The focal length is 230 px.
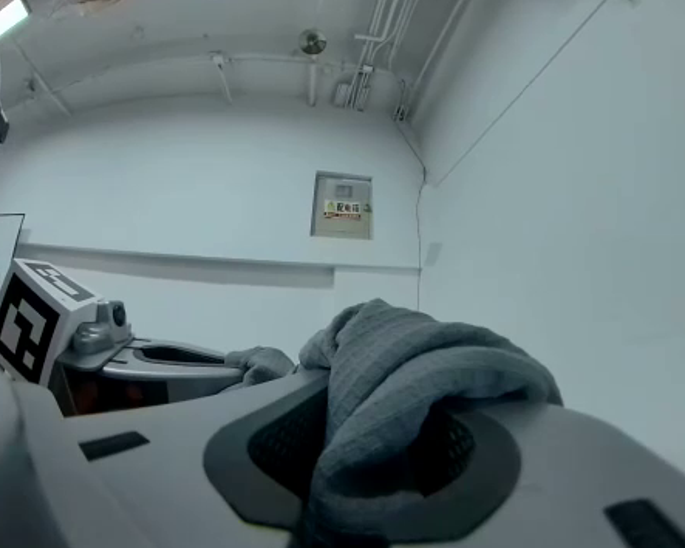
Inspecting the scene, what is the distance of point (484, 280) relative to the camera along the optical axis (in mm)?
1127

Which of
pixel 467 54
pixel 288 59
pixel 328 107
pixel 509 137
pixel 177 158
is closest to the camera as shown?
pixel 509 137

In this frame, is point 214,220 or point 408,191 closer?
point 214,220

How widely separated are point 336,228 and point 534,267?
49.91 inches

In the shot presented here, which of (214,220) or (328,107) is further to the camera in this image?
(328,107)

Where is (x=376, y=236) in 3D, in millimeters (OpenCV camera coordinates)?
(246, -276, 1663)

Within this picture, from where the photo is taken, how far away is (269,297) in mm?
1648

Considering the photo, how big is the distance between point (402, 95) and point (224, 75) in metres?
1.557

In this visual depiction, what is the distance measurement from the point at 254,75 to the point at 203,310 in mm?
1936

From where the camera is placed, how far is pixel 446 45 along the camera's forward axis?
114.6 centimetres

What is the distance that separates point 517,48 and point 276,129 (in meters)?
1.807

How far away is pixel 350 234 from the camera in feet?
5.496

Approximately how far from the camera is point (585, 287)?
22.19 inches

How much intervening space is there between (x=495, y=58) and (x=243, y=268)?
215.5 centimetres

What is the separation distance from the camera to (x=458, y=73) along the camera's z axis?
3.891 feet

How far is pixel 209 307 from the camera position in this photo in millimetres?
1589

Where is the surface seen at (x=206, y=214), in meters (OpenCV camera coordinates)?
(-0.992, -0.406, 1.549)

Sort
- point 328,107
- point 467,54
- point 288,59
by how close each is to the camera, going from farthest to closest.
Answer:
point 328,107, point 288,59, point 467,54

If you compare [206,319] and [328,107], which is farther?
[328,107]

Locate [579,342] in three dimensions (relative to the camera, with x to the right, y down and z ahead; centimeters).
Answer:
(82.8, 27.7, 57.5)

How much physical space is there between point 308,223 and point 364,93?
128.9 cm

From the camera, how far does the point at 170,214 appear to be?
151.5cm

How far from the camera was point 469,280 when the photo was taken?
1261 mm
